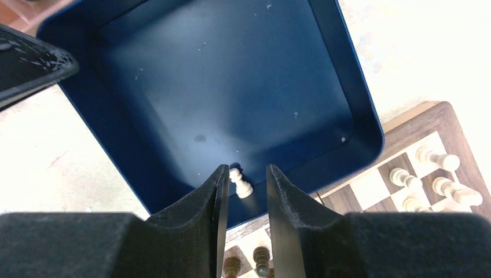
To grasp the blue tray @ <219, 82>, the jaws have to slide left.
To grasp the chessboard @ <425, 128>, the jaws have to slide right.
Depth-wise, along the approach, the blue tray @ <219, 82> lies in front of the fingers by 10.8 cm.
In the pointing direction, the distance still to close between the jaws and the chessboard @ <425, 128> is 6.9 cm.
